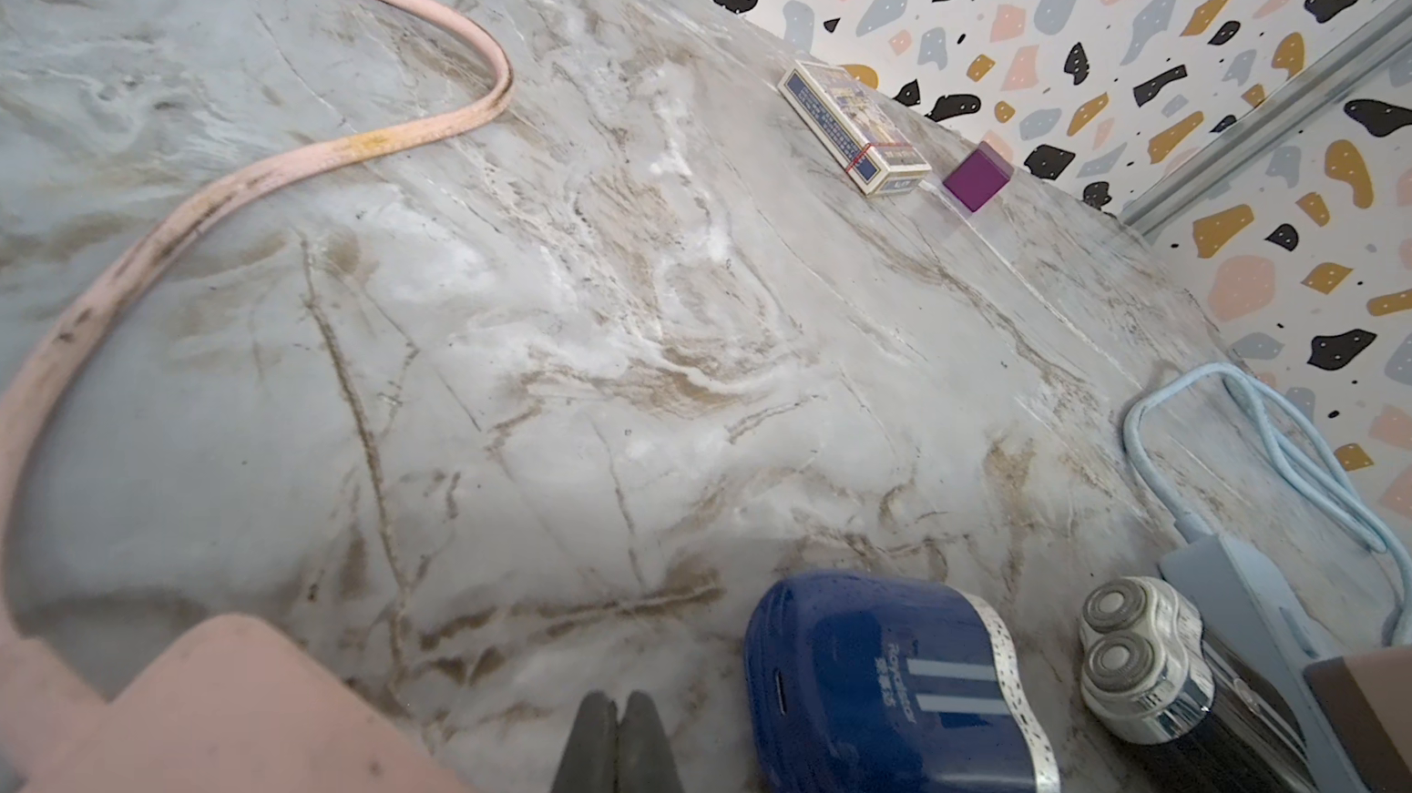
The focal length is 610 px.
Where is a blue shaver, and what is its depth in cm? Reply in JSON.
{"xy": [905, 757], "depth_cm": 12.2}
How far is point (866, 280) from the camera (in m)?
0.29
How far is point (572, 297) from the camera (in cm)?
18.9
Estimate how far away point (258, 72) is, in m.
0.18
